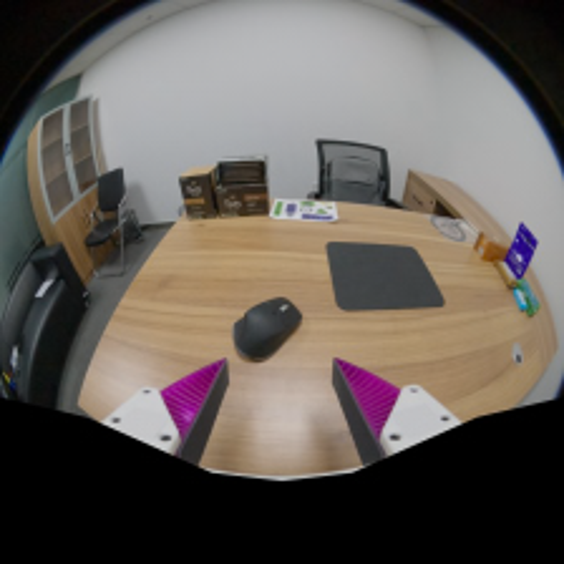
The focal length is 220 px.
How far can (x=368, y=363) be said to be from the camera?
30.3cm

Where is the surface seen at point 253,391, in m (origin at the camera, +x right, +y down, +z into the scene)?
(-0.041, 0.153, 0.278)

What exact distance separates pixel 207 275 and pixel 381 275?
367 mm

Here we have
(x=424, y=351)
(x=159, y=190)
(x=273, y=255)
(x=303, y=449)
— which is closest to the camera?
(x=303, y=449)

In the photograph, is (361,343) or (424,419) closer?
(424,419)

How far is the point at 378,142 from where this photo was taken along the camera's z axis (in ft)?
4.481

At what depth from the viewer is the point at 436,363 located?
0.938 feet

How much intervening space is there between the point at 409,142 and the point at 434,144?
0.270m

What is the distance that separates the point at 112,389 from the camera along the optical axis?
0.248 meters

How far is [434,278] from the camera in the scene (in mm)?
434

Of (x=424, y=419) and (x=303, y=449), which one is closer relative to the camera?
(x=424, y=419)

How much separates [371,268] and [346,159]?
754 millimetres

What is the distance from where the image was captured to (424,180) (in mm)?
1050

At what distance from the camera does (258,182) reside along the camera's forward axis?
560mm

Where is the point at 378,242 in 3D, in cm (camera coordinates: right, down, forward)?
(25.0, -9.9, 52.7)

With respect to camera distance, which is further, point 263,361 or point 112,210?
point 112,210

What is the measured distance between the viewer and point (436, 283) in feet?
1.387

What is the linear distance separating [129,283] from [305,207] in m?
1.596

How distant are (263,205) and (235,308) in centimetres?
34.1

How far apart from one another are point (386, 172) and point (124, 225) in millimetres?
2371

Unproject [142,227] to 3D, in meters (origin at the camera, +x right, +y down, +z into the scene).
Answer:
(-1.579, -0.600, 2.067)

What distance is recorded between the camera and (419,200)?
1142 millimetres

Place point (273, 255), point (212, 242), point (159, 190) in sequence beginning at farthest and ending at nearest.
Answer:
point (159, 190) → point (212, 242) → point (273, 255)
